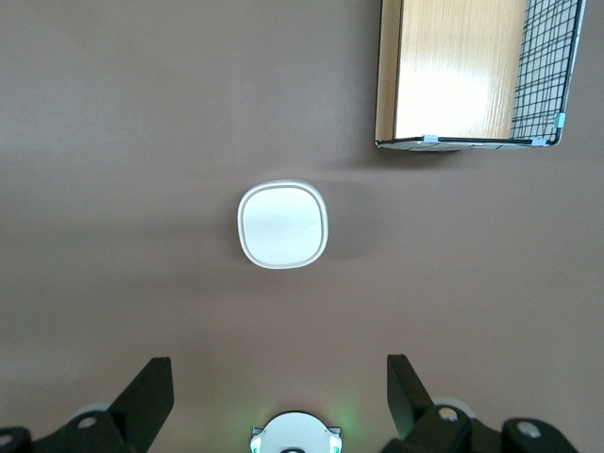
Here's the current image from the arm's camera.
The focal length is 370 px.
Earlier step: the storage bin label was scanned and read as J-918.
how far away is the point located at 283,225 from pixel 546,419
704mm

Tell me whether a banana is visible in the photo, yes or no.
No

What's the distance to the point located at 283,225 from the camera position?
540mm

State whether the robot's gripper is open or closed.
Open

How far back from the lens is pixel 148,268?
703mm

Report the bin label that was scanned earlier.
J-918

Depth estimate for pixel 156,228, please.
689mm

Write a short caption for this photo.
White rounded object between two black gripper fingers

